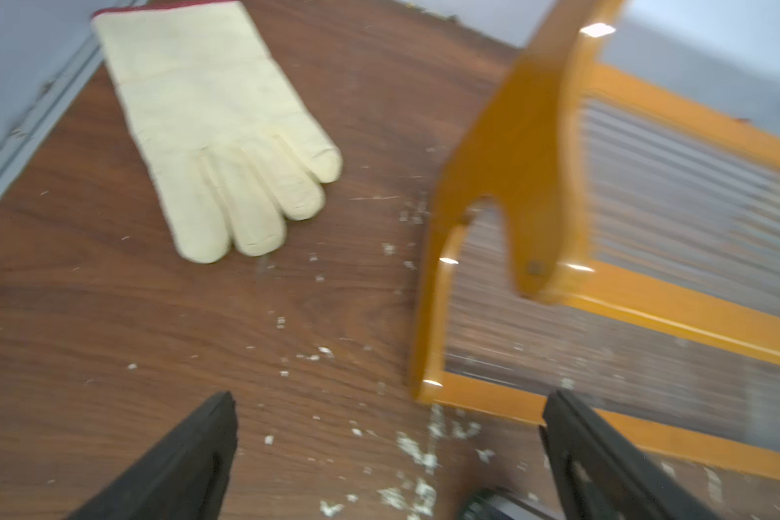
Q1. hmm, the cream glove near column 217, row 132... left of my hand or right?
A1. From what I can see, left.

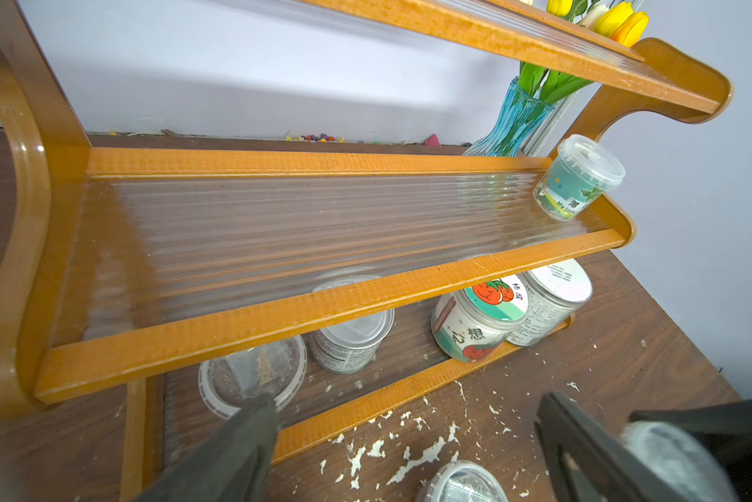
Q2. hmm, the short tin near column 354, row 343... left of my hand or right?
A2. From what I can see, left.

